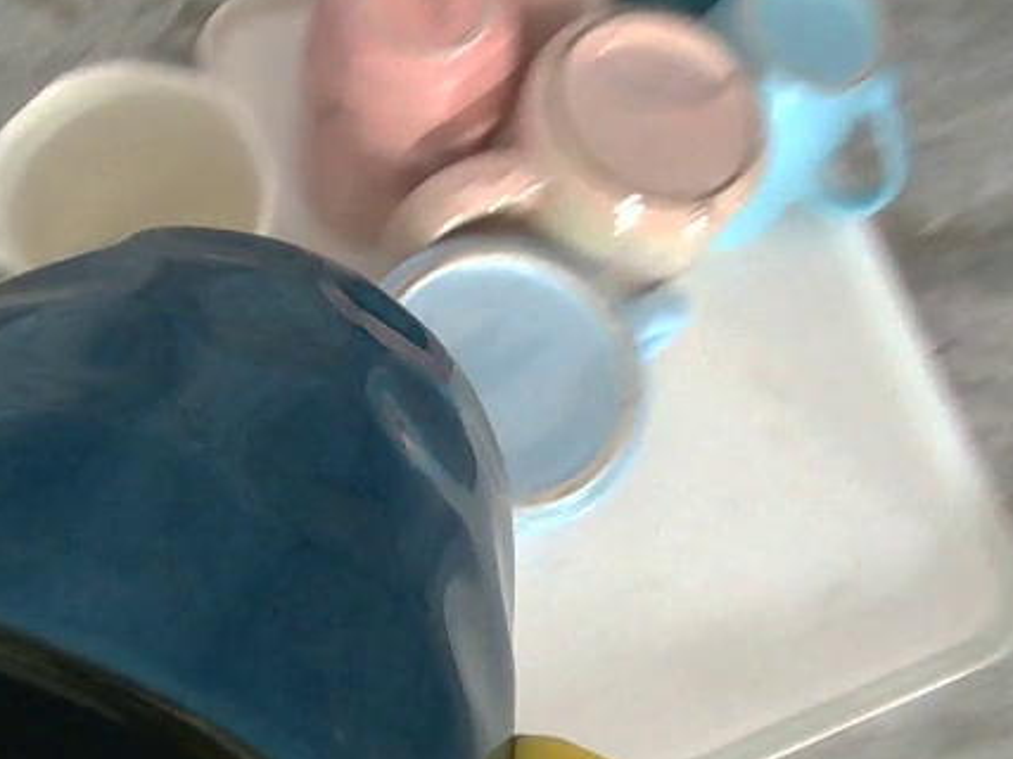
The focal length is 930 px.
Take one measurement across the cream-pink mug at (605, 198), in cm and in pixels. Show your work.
Physical span ≈ 8.0 cm
Edges: (516, 116), (683, 270)
Span in pixels = √((683 - 516)² + (270 - 116)²) = 227 px
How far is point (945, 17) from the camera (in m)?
0.48
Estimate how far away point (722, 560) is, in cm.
39.1
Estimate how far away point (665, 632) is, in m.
0.38
